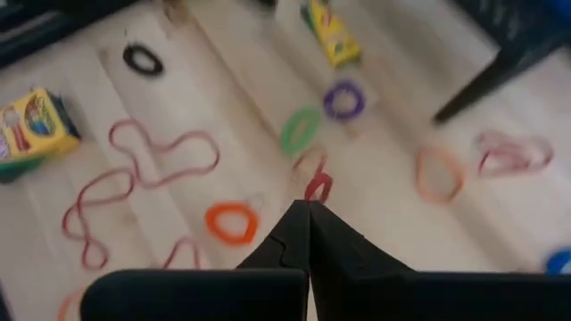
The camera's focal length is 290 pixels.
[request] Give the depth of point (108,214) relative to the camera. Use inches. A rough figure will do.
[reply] 13 in
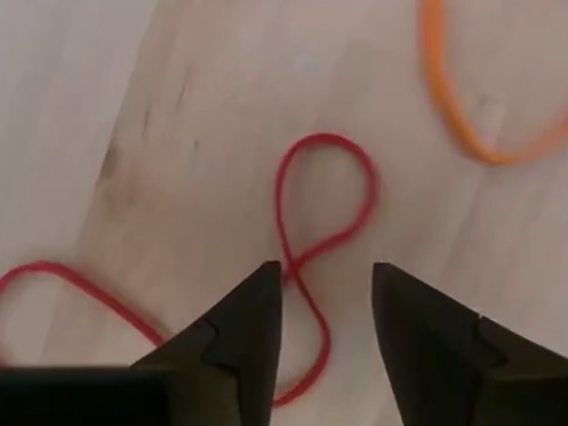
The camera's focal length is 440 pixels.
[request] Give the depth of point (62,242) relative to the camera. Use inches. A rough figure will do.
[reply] 4 in
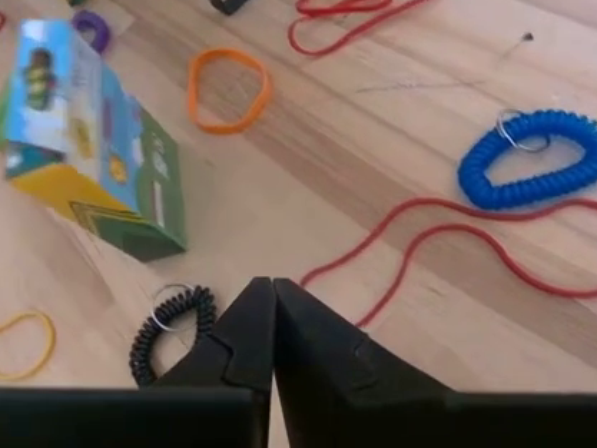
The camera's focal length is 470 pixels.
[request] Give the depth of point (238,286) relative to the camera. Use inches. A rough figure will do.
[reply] 9 in
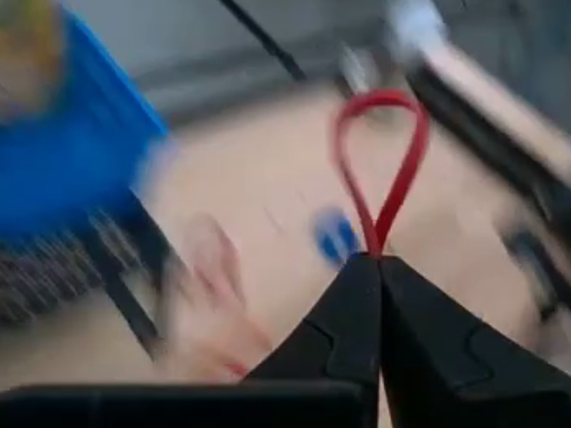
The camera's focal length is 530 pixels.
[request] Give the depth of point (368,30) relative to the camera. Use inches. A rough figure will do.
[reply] 100 in
